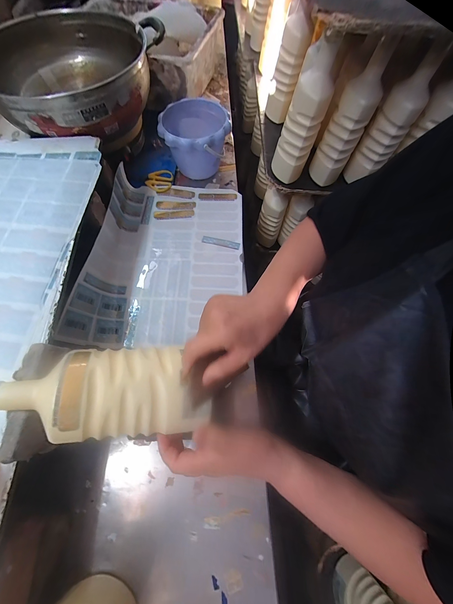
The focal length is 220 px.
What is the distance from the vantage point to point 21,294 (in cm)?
31.4

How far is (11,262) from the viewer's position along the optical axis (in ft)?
1.084

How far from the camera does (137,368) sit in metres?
0.266

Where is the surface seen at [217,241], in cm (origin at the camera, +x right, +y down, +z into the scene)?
(-2.0, -13.6, 50.1)

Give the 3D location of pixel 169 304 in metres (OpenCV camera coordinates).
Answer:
(-0.112, 0.006, 0.442)

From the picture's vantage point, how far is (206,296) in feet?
1.480

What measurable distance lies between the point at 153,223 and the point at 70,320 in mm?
270

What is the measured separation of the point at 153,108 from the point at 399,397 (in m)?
0.878

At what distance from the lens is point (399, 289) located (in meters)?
0.207

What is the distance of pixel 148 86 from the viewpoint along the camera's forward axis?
1.546 ft

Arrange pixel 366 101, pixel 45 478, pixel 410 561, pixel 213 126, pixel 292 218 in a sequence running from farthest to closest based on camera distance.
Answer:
pixel 292 218, pixel 213 126, pixel 366 101, pixel 45 478, pixel 410 561

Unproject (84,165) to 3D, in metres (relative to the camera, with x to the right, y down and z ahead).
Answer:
(-0.252, -0.242, 0.397)

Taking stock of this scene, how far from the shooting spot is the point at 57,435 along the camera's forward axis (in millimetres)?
228

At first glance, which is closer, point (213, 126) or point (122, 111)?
point (122, 111)

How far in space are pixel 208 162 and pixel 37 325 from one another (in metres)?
0.462

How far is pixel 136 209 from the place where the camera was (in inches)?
20.96

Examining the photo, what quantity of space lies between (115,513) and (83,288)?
13.90 inches

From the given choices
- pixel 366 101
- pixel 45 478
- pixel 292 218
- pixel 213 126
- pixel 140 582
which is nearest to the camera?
pixel 140 582

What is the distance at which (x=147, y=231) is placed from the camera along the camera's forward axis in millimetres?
508

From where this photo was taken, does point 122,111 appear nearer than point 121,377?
No

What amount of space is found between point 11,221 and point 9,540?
416 mm

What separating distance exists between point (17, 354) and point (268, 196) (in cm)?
66.1

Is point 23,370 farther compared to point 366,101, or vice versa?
point 366,101
